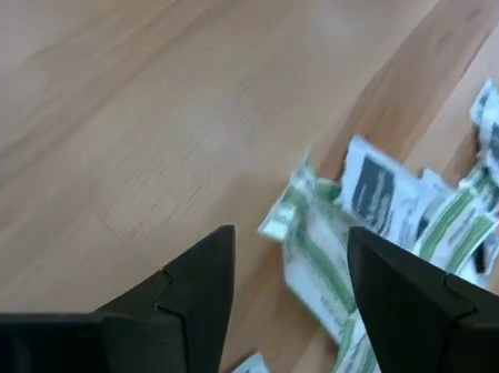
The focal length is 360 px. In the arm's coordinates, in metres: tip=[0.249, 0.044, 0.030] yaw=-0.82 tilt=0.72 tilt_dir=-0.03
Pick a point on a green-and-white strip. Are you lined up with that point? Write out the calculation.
Green-and-white strip: pixel (316, 249)
Spot straight below the gripper: (244, 245)
Error right in the image ≈ 0.028 m
Error up in the image ≈ -0.002 m
Image right, in the arm's axes = (cos(yaw), sin(yaw)) = (cos(-0.82), sin(-0.82)) = (0.682, -0.731)
Image up, in the arm's axes = (-sin(yaw), cos(yaw)) = (0.731, 0.682)
Move = error right · image right + error up · image up = 0.028 · (0.682, -0.731) + (-0.002) · (0.731, 0.682) = (0.018, -0.022) m
Target = tip + move = (0.249, 0.044) + (0.018, -0.022) = (0.267, 0.022) m
Distance to move = √(0.018² + (-0.022)²) = 0.028 m
Lined up (within 0.02 m)? 0.028 ≥ 0.02, so no
